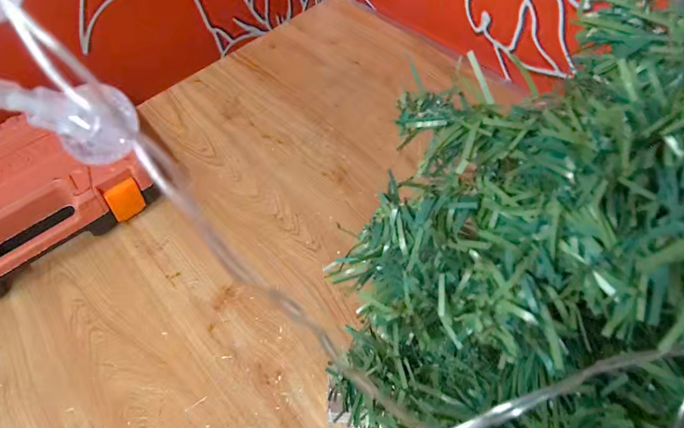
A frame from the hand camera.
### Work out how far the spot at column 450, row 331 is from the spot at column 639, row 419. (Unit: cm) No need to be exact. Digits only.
5

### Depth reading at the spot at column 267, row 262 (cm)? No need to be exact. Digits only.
51

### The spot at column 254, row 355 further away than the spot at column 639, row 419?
yes

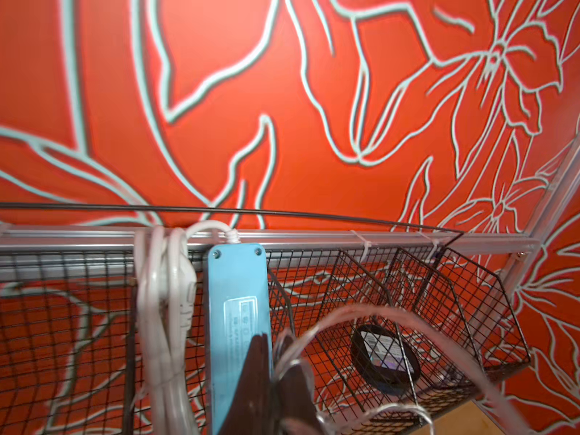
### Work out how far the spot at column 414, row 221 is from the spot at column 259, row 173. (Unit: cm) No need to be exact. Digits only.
29

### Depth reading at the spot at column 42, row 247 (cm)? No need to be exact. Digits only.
17

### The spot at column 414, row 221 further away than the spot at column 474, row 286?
no

